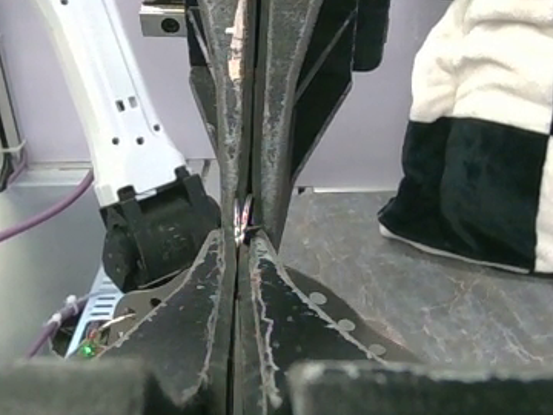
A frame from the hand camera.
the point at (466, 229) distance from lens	64.4 centimeters
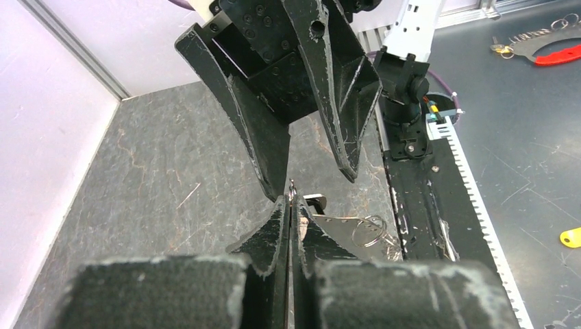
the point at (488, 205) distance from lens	44.1 centimeters
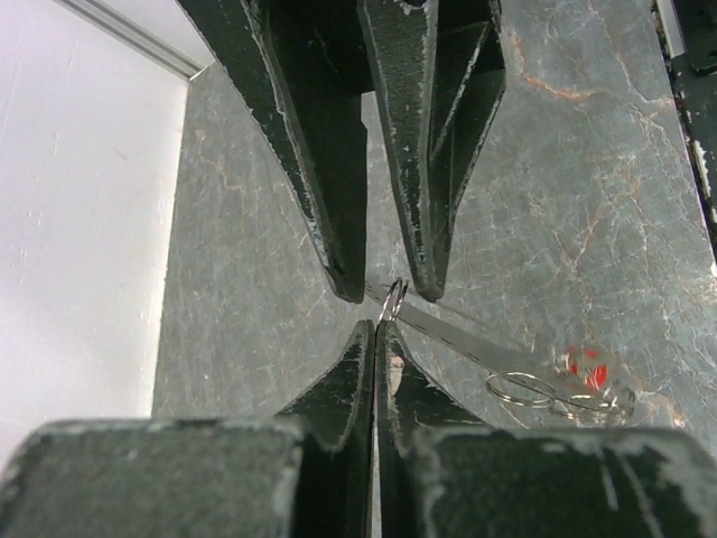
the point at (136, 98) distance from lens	83.1 centimeters
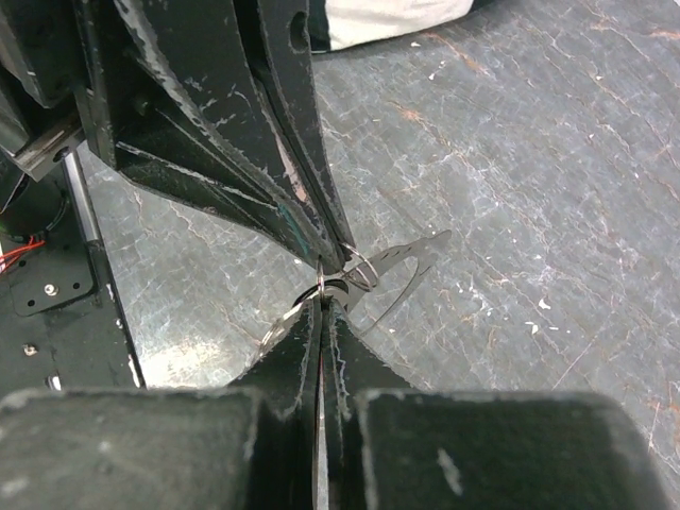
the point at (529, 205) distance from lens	45.4 centimeters
